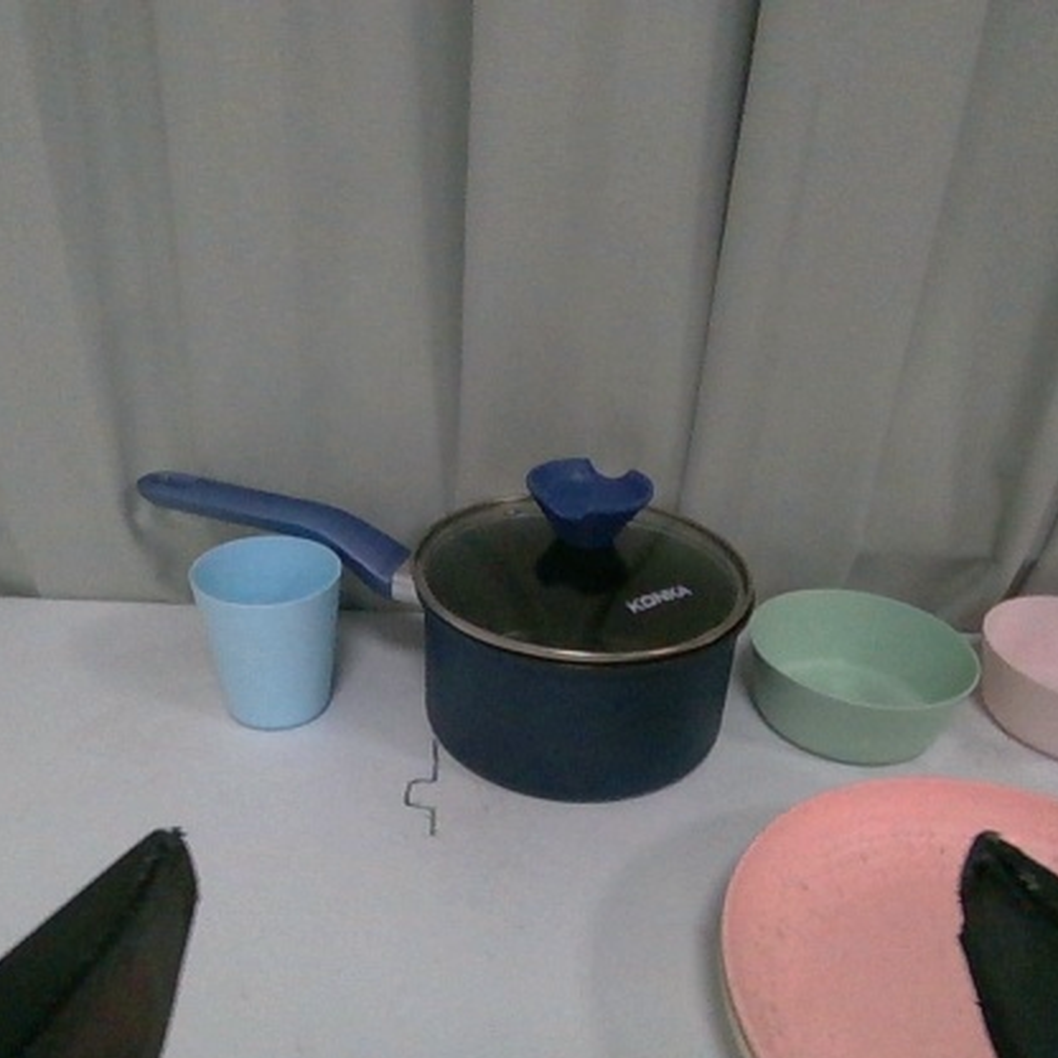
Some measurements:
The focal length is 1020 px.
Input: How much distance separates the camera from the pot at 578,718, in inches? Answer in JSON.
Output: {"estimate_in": 18.3}
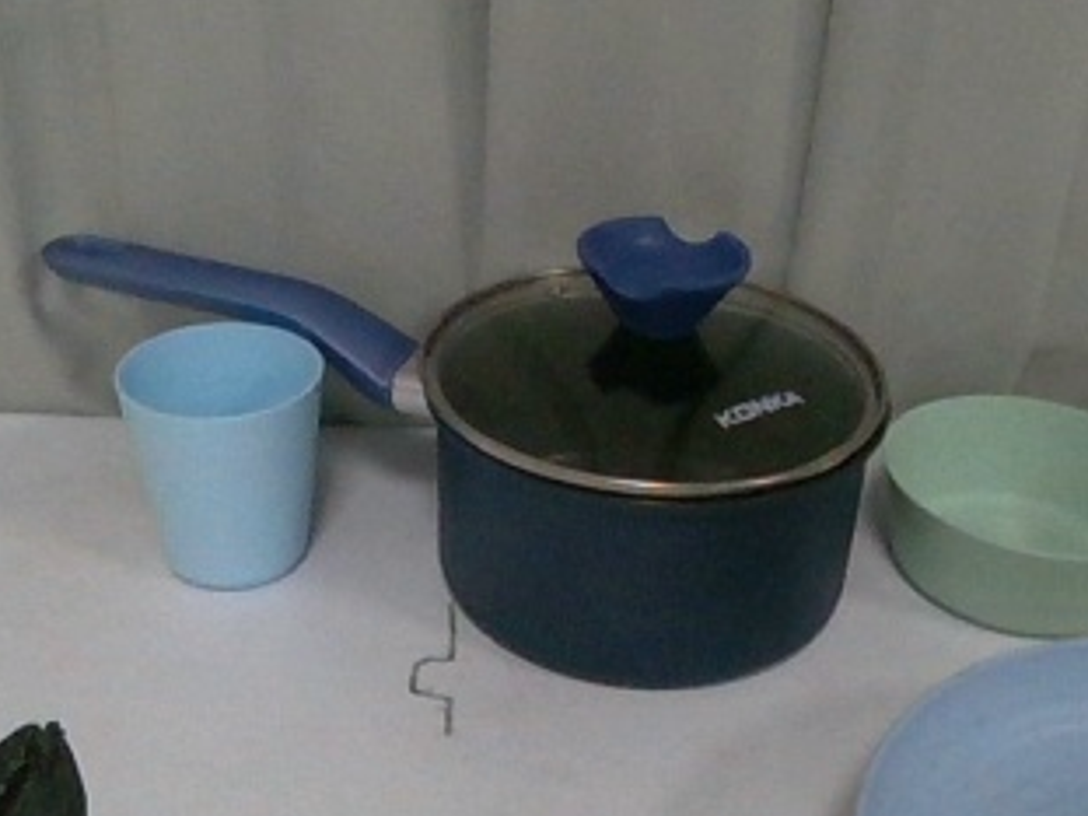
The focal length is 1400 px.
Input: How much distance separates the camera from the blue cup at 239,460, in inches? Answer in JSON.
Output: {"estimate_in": 19.8}
